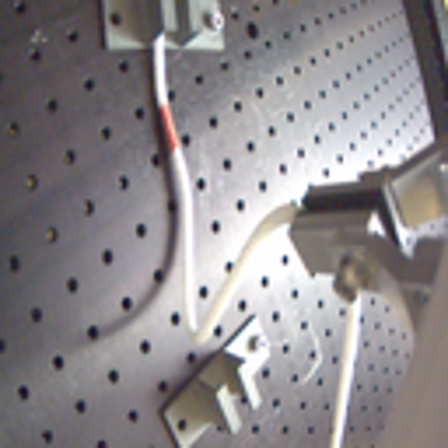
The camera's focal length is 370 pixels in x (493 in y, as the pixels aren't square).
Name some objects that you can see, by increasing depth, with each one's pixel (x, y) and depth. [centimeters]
1. metal bracket: [127, 22]; 21.3 cm
2. metal bracket: [208, 400]; 23.9 cm

